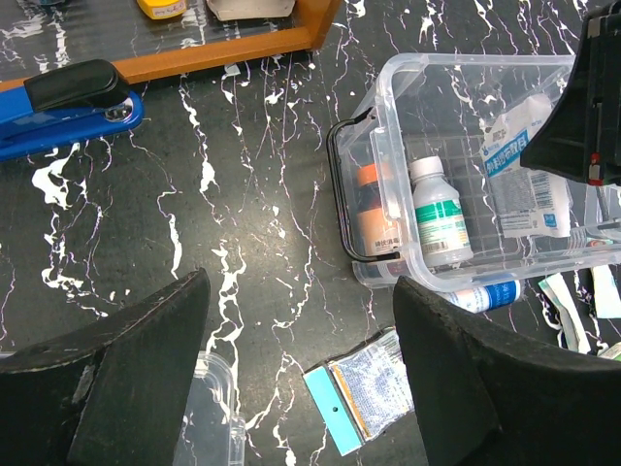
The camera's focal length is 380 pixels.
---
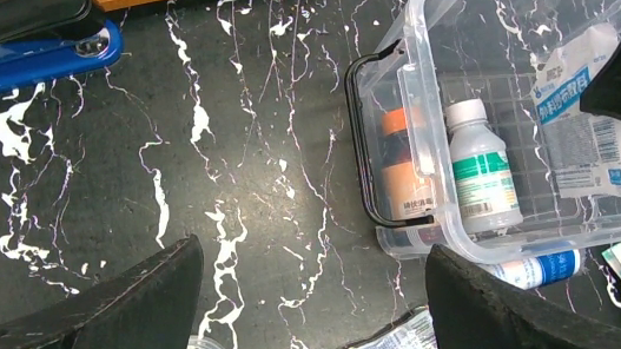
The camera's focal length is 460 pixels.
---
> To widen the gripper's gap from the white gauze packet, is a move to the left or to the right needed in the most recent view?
left
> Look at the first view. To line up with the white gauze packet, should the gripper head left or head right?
right
